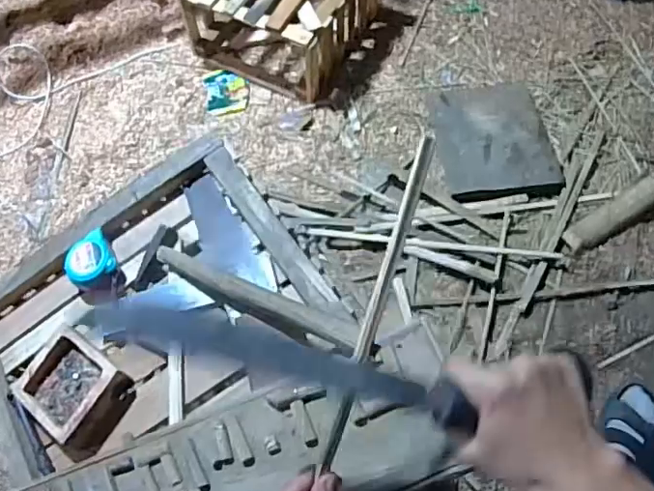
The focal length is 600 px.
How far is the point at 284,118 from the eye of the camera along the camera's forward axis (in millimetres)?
1175

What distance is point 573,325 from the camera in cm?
91.5

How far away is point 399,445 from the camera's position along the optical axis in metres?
0.445

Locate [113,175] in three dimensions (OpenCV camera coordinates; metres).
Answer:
(-0.433, -0.141, 1.151)

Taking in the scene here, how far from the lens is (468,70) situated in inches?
46.70

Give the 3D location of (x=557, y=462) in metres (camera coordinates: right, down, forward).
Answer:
(0.144, 0.136, 0.335)

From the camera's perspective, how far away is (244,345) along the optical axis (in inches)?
22.48

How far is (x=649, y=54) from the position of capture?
3.734 ft

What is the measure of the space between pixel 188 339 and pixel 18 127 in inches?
37.85

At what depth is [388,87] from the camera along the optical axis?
1177mm

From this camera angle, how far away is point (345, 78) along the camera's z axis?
1.184 meters

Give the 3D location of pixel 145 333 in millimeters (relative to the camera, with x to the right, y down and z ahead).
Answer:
(-189, 92, 598)

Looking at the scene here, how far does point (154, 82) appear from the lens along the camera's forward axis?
4.083 ft
